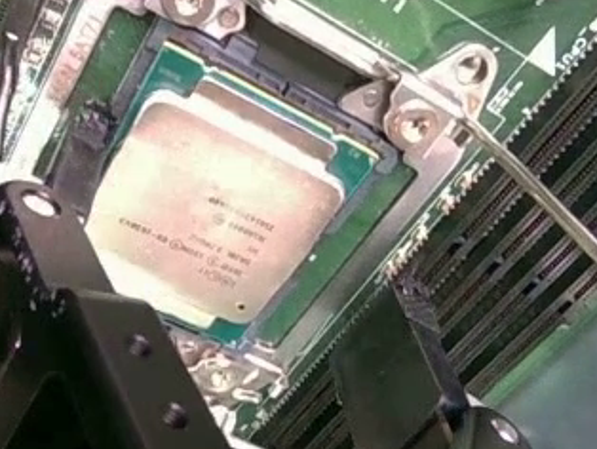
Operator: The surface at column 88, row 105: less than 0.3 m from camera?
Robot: yes
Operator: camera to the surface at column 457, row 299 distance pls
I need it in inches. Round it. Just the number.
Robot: 7
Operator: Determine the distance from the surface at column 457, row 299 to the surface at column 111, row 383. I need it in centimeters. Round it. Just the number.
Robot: 11
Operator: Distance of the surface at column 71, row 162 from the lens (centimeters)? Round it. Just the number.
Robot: 14
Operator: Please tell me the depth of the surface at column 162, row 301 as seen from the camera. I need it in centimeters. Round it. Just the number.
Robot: 15
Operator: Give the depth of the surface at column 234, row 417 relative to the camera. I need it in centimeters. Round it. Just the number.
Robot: 18
